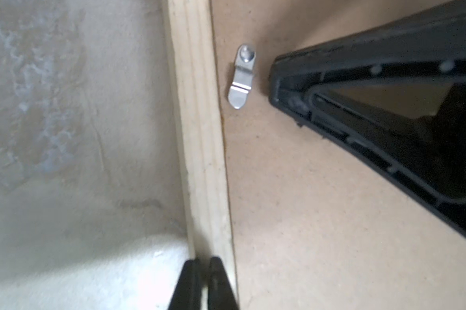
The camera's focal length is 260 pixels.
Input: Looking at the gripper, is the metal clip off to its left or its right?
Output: Right
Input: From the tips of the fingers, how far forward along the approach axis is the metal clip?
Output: 45 mm
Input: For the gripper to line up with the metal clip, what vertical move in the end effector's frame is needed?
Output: 50 mm up
